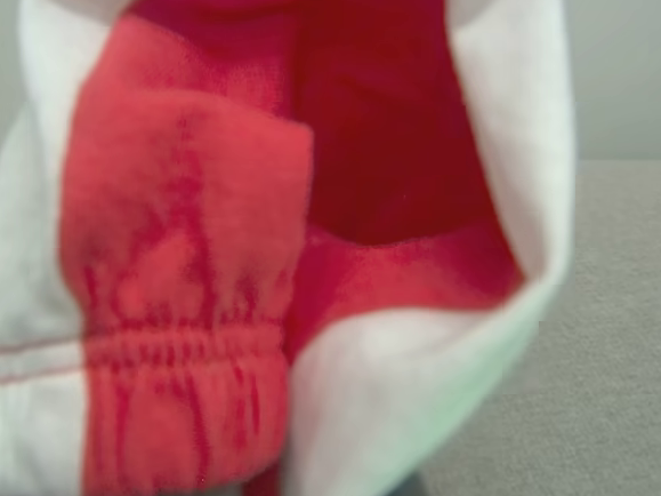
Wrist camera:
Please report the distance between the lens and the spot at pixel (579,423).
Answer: 269 mm
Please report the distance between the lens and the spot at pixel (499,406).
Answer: 279 mm
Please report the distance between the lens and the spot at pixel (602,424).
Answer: 268 mm
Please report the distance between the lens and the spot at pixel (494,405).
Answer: 279 mm
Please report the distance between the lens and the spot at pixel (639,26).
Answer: 735 mm
